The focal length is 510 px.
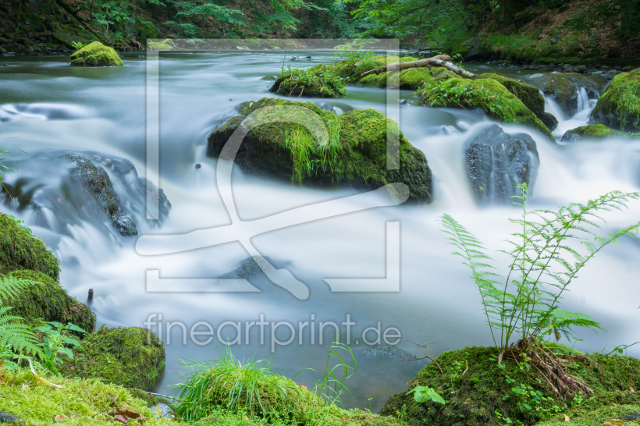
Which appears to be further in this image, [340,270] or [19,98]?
[19,98]

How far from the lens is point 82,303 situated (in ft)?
11.8

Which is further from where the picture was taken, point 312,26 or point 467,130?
point 312,26

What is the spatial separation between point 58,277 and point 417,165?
4710 millimetres

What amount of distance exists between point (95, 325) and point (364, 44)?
13.8 meters

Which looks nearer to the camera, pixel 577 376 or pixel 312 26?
pixel 577 376

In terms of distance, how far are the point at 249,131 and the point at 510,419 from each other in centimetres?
511

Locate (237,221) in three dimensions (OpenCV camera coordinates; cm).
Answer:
(-105, 11, 631)

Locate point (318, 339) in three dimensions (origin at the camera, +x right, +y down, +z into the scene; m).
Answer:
(-0.03, 1.08, 4.39)

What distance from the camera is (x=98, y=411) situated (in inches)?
60.1

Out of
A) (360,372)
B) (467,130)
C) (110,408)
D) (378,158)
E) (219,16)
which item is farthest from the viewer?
(219,16)

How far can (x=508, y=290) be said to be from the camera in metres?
5.01

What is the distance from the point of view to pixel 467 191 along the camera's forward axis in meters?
7.25

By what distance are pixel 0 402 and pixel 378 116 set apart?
607cm

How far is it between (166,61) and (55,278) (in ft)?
42.2

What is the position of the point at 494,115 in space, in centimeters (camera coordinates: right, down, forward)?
(289, -165, 876)

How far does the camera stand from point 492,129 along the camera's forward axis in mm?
7809

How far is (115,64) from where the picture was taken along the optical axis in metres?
12.3

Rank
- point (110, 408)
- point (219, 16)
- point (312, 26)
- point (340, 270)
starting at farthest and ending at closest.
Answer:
1. point (312, 26)
2. point (219, 16)
3. point (340, 270)
4. point (110, 408)

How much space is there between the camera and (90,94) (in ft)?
28.4

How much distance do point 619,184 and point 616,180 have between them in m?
0.10

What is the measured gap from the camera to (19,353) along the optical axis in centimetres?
220

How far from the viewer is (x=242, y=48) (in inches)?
846
